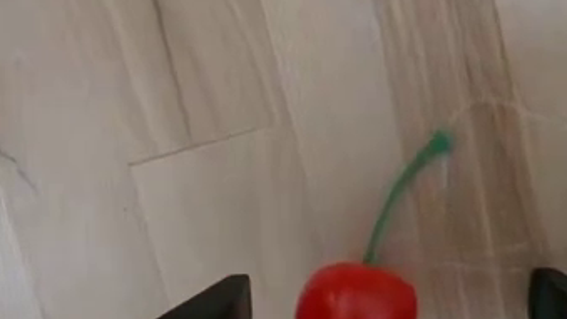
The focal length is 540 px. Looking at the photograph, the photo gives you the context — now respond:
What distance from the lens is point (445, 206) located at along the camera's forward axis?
0.325ft

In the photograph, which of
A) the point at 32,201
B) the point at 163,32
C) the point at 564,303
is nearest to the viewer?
the point at 564,303

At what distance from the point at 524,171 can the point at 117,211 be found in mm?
90

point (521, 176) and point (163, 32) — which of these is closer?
point (521, 176)

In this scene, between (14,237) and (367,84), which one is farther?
(14,237)

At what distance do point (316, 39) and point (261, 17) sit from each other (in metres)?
0.012

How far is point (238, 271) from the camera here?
12.0 centimetres

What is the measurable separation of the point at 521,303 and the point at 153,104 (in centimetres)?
8.5

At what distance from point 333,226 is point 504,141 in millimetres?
37

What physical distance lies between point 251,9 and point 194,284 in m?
0.062

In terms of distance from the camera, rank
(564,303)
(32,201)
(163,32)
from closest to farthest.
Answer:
(564,303), (163,32), (32,201)

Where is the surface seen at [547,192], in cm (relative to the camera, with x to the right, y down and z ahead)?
(4.7, 0.6, 9.1)

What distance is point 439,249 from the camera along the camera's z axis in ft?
0.332

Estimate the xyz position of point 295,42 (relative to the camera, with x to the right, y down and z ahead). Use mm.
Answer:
(3, -22, 105)

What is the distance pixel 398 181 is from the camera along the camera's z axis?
102 millimetres

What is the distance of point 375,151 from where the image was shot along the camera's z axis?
102 mm

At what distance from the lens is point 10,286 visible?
0.149 metres

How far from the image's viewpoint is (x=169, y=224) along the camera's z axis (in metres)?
0.125

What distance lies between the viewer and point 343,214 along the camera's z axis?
10.8cm

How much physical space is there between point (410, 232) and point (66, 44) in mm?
85

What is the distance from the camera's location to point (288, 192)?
0.111 meters

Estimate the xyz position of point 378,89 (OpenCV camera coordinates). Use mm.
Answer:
(18, -13, 100)

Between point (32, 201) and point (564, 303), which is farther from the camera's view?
point (32, 201)
